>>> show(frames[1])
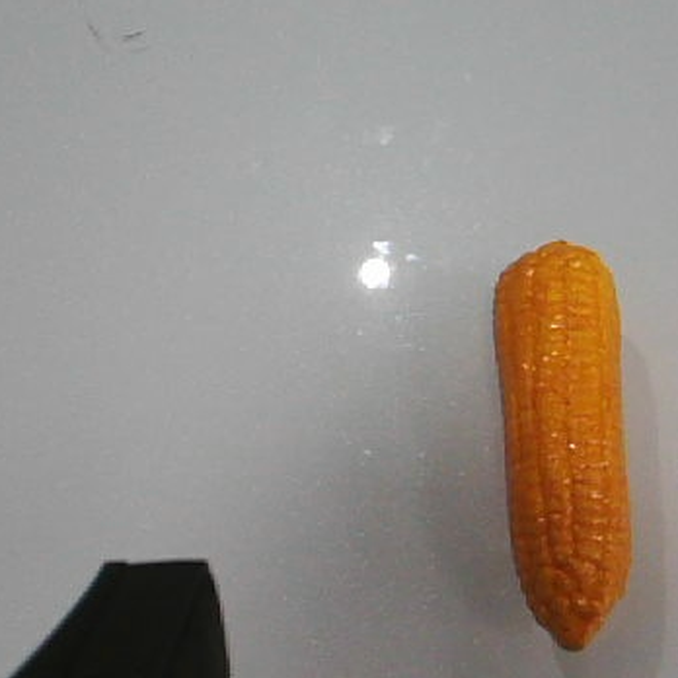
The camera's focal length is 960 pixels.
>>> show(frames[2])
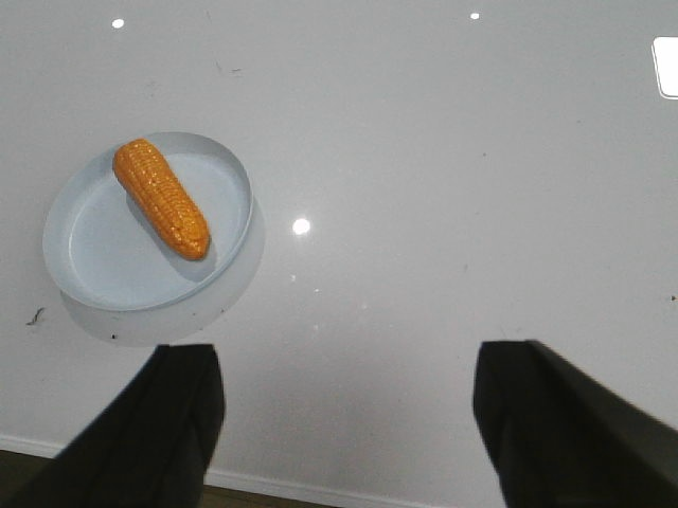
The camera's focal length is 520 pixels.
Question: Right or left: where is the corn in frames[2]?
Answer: left

